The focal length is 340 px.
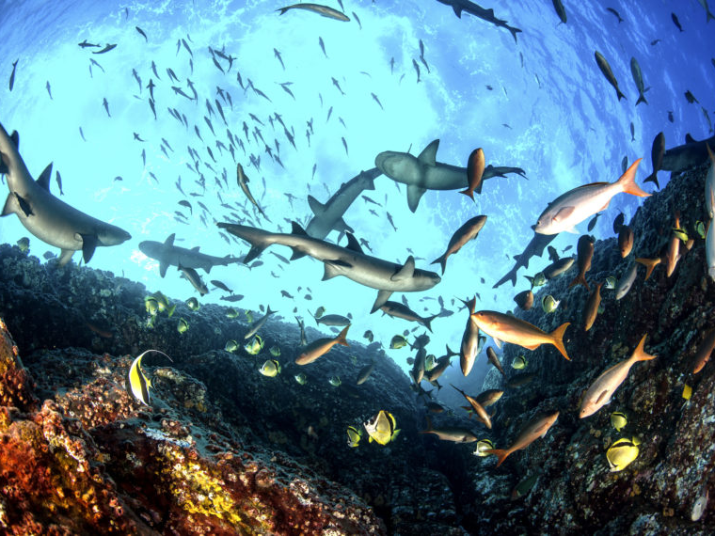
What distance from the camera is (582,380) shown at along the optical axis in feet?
20.0

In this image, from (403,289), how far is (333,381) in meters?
3.80

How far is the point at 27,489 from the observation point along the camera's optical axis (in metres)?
1.83

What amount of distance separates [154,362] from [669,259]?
967cm

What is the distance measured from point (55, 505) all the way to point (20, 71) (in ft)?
147

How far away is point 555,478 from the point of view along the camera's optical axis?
5.10 metres

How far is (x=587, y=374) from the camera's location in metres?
6.17

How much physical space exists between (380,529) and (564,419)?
161 inches

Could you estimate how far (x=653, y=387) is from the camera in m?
4.83

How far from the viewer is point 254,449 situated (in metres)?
4.04

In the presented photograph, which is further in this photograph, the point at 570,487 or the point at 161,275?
the point at 161,275

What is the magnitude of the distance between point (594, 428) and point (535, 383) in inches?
92.9

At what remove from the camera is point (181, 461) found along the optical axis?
2.74 metres

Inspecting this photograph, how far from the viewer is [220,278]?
6320cm

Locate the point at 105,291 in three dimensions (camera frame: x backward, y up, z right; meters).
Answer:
(-7.68, -0.54, -5.95)

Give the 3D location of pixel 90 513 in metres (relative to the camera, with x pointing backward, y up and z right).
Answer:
(-1.95, -1.48, -1.61)

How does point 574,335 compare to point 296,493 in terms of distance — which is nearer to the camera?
point 296,493

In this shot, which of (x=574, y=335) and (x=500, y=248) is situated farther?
(x=500, y=248)

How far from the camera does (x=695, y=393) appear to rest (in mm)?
4343

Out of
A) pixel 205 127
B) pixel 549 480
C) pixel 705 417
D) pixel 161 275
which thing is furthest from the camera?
pixel 205 127

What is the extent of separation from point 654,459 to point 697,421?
693 millimetres

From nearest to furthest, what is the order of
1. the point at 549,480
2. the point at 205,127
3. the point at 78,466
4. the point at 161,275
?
the point at 78,466, the point at 549,480, the point at 161,275, the point at 205,127

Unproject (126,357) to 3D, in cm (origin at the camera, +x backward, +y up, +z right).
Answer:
(-443, -122, -315)
